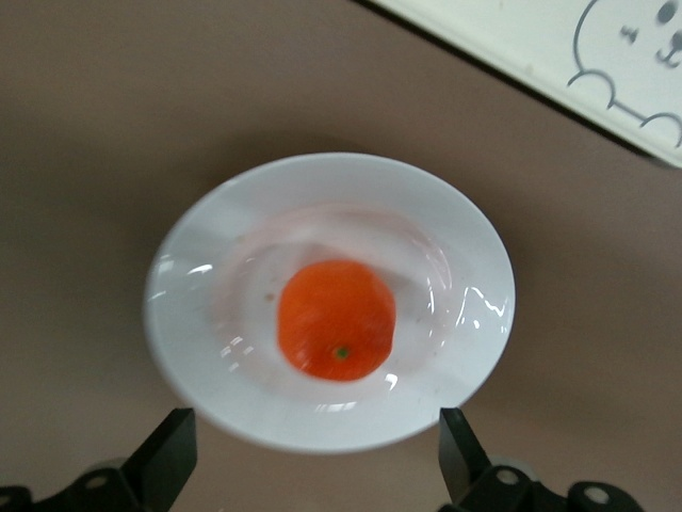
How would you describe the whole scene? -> A shiny white dish holding a round orange citrus fruit sits on a plain brownish surface. A pale object with a simple cartoon animal drawn on it is partly visible at the top right. Two black gripper fingers reach in from the bottom edge.
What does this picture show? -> It shows an orange citrus fruit on a white dish, seen from above with black gripper fingers at the bottom of the view.
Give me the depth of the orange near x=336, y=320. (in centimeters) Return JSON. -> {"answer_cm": 22.9}
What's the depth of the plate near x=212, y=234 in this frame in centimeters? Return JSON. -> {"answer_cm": 23.5}
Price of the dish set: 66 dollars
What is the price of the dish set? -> The dish set costs 66 dollars.
